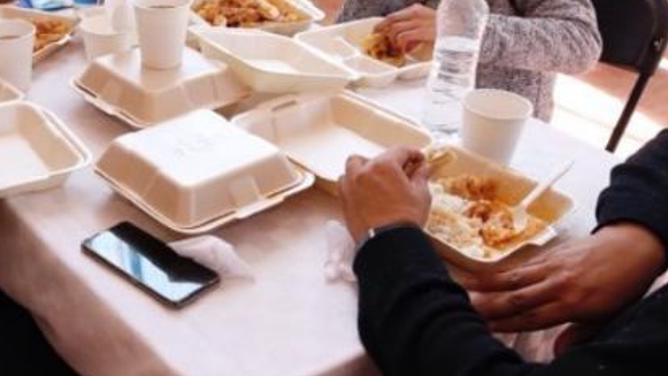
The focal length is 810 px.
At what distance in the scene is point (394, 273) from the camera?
0.92m

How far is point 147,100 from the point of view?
131cm

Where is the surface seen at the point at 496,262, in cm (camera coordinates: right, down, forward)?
(21, 9, 104)

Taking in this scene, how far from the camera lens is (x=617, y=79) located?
3.55m

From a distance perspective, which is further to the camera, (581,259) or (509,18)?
(509,18)

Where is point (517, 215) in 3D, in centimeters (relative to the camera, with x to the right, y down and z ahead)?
(26, 4, 113)

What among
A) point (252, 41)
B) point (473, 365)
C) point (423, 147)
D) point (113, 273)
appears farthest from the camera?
point (252, 41)

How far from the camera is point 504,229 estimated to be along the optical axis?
1.10m

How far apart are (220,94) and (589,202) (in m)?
0.63

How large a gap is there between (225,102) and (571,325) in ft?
2.22

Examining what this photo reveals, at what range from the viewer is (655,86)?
11.6 ft

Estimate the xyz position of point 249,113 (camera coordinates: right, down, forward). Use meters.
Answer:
(-0.13, -0.12, 1.28)

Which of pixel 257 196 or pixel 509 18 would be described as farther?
pixel 509 18

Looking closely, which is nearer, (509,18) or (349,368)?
(349,368)

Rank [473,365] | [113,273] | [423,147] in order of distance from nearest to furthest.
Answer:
[473,365]
[113,273]
[423,147]

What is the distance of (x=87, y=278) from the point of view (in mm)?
998

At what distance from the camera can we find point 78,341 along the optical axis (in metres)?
1.03

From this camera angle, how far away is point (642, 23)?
174 centimetres

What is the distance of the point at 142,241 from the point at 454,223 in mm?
416

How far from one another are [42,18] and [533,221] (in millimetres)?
1128

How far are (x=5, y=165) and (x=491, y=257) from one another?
2.42 feet

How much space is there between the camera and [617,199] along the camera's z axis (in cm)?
110

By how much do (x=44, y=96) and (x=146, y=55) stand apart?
0.72 ft
